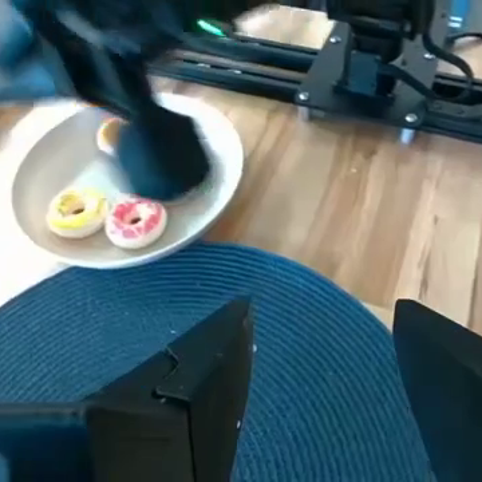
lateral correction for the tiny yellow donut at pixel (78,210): left
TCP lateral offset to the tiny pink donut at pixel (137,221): left by 5.6 inches
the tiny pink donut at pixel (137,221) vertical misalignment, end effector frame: down by 1.9 inches
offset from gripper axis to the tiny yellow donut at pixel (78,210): left by 7.6 inches and down by 1.7 inches
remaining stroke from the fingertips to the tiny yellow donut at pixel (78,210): 10.1 inches
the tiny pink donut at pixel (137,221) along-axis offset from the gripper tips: 9.8 inches
